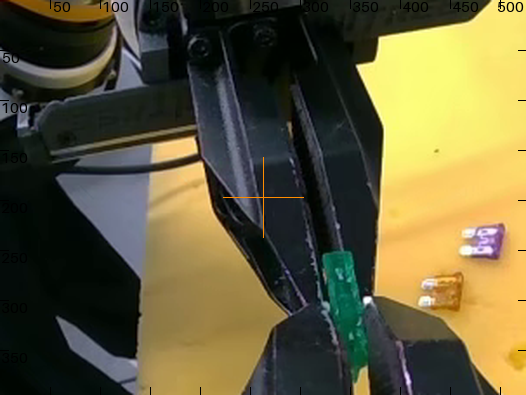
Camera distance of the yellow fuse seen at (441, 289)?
29.2cm
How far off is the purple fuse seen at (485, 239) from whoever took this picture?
29.9cm
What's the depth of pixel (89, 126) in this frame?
15.8cm
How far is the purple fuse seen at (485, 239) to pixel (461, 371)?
24.1cm
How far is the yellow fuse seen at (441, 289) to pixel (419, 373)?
23.1cm
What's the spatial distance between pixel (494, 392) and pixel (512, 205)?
25.7cm
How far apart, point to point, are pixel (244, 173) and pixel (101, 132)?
5.0cm
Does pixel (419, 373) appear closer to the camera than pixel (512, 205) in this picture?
yes
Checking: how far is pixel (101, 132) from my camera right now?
15.9cm
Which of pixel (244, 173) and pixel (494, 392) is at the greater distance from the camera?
pixel (244, 173)
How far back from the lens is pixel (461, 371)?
7.1cm
